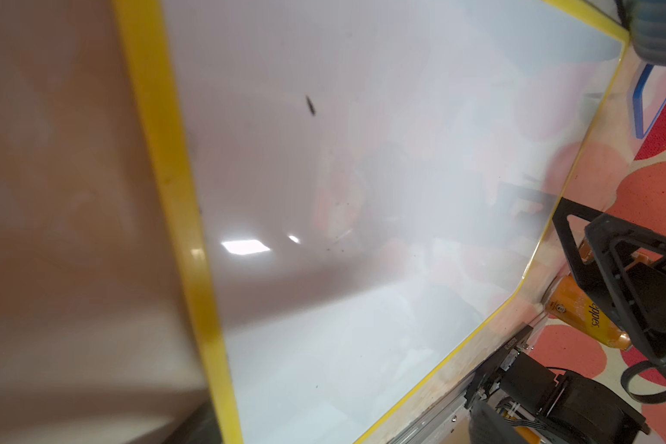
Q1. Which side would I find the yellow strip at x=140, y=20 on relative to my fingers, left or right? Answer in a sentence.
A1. The yellow strip at x=140, y=20 lies to the gripper's left.

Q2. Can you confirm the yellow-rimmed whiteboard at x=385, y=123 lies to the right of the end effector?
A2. yes

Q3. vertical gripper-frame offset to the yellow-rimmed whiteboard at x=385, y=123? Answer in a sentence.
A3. The up/down move of the end effector in its own frame that lines it up with the yellow-rimmed whiteboard at x=385, y=123 is 8.1cm up.

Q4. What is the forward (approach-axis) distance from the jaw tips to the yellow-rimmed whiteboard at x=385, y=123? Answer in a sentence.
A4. The gripper's remaining advance to be level with the yellow-rimmed whiteboard at x=385, y=123 is 2.8cm.

